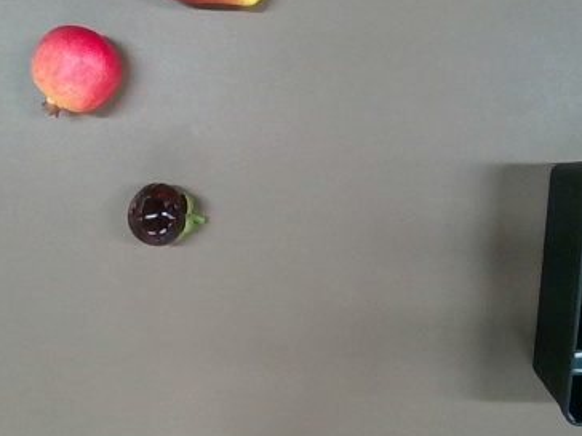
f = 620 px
depth from camera for pixel column 379, row 168
Report lengths in centimetres.
Answer:
Around 63.3 centimeters.
For this image, is pixel column 255, row 233 less than 30 centimeters away from the camera?
Answer:
no
What distance separates pixel column 3, row 352 from the camera? Report lengths in centimetres.
Answer:
Estimated at 65.6 centimeters.
I want to know how far pixel column 107, row 420 is from the camera. Report lengths in centimetres.
Answer:
I'd estimate 66.5 centimeters.
please estimate depth for pixel column 85, row 336
Report lengths in centimetres.
Answer:
Somewhere near 65.4 centimeters.
